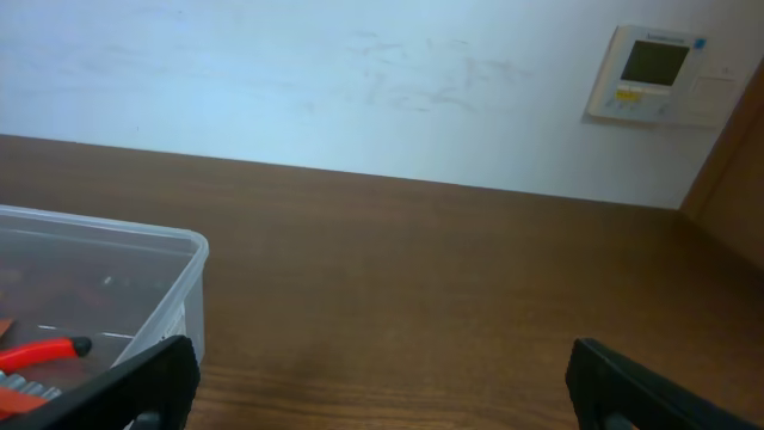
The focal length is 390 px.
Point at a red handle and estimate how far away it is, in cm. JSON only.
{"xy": [36, 352], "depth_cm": 26.0}
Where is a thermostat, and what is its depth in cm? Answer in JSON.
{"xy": [651, 88], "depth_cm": 56.2}
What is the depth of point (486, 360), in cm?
32.4
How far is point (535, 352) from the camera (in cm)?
33.8
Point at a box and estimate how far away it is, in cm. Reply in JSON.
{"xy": [102, 275], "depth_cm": 26.9}
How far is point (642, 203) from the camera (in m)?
0.66
